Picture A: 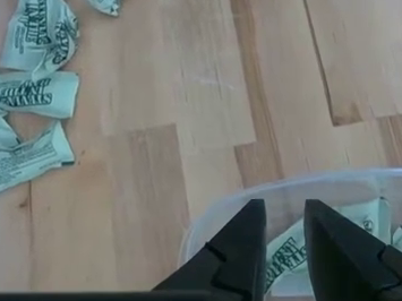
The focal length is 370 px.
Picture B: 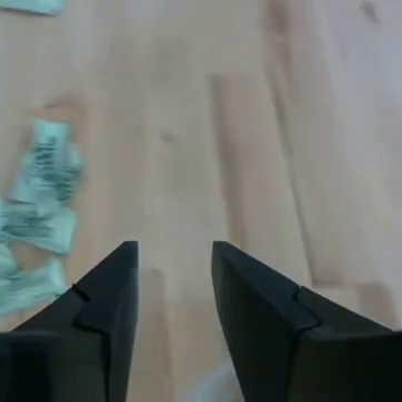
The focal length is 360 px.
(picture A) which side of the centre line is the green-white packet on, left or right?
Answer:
left
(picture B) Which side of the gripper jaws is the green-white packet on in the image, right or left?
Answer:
left
